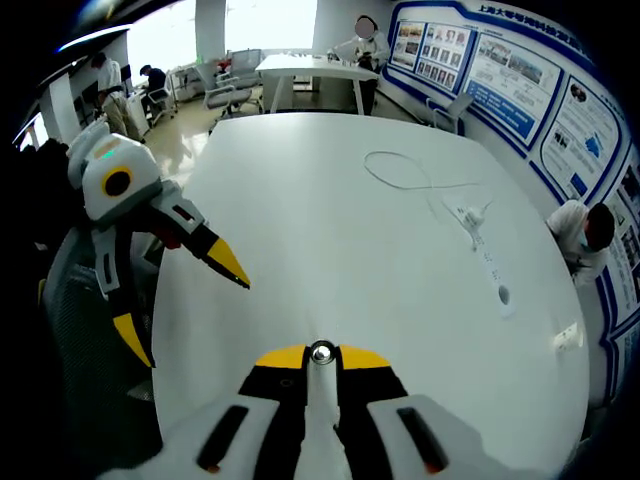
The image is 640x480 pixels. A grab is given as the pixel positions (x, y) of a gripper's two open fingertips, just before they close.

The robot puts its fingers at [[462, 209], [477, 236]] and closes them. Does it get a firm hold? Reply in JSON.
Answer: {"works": true}

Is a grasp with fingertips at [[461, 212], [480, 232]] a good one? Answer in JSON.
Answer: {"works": true}

